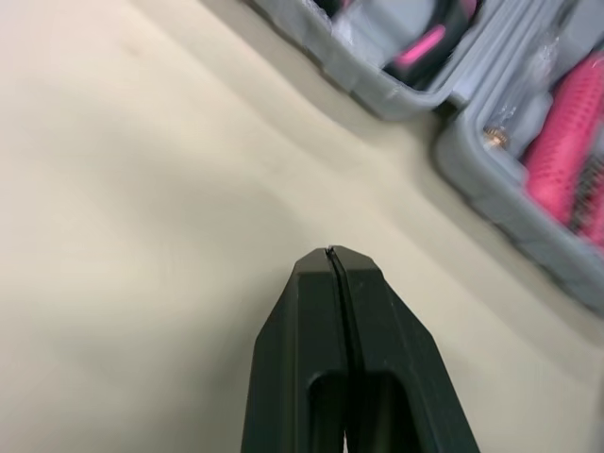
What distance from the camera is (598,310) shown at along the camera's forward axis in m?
0.15

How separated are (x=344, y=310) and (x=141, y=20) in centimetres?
11.5

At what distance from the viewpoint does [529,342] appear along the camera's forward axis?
141 mm

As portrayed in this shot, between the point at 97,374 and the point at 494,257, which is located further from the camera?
the point at 494,257

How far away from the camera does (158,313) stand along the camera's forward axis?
10.0cm

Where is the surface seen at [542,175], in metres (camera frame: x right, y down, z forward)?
(0.091, -0.019, 0.137)

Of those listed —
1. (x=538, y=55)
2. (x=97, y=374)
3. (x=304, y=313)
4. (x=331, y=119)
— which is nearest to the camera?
(x=304, y=313)

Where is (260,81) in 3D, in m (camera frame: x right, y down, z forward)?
(-0.013, -0.049, 0.127)

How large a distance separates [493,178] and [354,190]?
49 millimetres

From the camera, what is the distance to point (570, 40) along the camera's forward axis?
16.9 cm

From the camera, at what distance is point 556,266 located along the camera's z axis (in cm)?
14.4

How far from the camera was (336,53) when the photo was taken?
0.401 feet

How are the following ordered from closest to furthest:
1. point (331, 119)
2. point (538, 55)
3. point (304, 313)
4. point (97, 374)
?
point (304, 313), point (97, 374), point (331, 119), point (538, 55)

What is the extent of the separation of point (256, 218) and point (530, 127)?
119mm

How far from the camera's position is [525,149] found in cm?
14.8

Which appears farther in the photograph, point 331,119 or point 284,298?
point 331,119

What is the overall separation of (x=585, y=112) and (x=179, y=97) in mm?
161

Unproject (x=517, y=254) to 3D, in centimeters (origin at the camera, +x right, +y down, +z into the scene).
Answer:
(8.8, 1.2, 14.8)

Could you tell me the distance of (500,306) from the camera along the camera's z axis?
14.0 centimetres

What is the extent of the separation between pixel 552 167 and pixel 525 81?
40mm

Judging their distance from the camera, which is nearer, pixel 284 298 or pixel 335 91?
pixel 284 298

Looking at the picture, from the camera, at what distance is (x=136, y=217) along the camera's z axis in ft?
0.34

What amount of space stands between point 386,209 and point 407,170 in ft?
0.06
